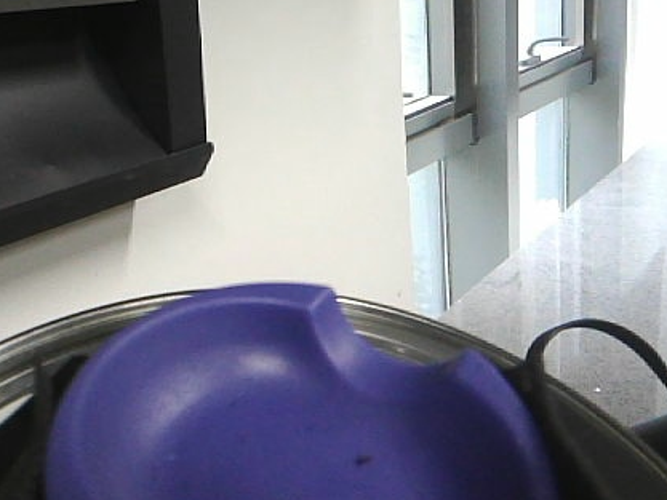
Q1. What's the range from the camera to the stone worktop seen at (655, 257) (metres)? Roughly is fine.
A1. 1.14 m

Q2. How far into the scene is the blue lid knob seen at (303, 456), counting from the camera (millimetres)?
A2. 93 mm

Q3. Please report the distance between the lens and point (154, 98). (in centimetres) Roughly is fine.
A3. 48 cm

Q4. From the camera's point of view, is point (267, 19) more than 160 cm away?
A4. No

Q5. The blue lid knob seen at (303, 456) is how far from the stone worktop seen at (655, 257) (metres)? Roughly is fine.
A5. 1.14 m

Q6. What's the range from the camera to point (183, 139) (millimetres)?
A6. 496 mm

